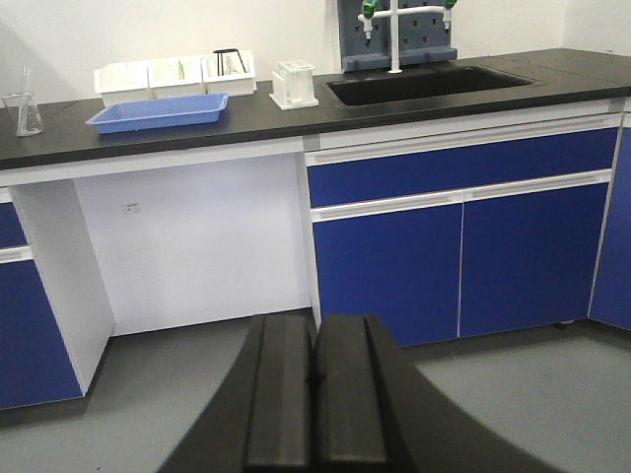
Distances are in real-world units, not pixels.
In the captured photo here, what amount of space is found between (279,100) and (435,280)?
0.64 metres

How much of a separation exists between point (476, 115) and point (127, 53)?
3.922ft

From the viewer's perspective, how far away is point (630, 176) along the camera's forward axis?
1.22 m

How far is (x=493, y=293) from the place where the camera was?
4.429 feet

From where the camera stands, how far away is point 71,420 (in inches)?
53.70

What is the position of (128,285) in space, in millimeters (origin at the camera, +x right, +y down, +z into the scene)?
(-613, 211, 1610)

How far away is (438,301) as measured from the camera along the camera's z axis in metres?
1.34

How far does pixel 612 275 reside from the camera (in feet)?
4.39

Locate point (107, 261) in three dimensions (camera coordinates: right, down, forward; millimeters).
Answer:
(-663, 130, 1570)

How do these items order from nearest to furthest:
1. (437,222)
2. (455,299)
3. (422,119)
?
1. (422,119)
2. (437,222)
3. (455,299)

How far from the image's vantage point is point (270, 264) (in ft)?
5.39

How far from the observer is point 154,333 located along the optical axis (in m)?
1.70

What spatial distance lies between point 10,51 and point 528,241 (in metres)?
1.73

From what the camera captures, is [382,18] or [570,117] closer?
[570,117]

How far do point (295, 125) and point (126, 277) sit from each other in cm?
86.1

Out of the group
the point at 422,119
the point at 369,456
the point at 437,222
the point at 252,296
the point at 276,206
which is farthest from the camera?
the point at 252,296

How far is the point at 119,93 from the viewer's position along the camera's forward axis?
4.800ft

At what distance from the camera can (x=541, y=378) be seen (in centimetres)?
132.2

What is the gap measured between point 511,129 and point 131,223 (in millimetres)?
1123

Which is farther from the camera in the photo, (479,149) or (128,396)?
(128,396)

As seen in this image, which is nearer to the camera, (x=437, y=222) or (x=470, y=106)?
(x=470, y=106)

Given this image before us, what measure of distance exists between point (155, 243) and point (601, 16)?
1.64 meters

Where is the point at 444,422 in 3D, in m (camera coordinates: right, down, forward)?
(0.019, 0.030, 0.074)
